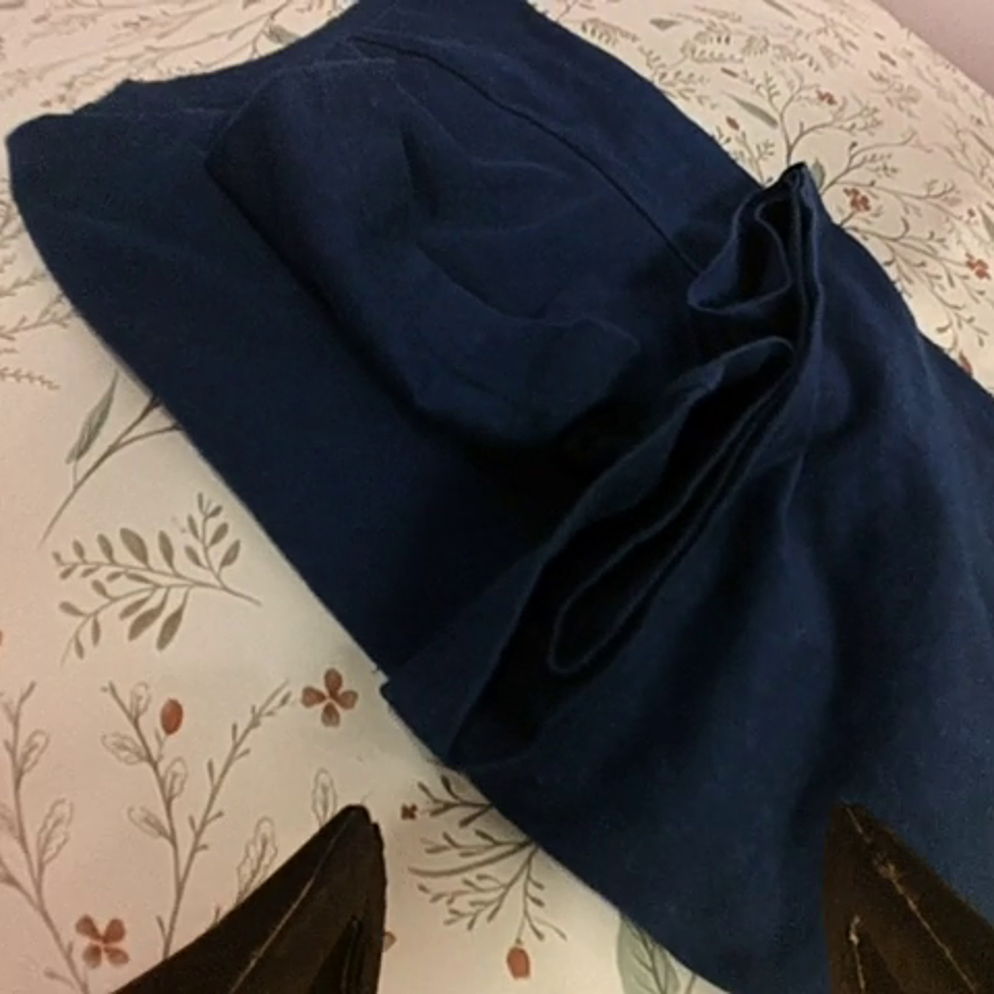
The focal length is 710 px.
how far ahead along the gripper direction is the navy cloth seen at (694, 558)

roughly 85 millimetres

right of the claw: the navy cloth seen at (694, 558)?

yes

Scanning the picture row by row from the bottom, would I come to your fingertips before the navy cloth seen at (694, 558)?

yes

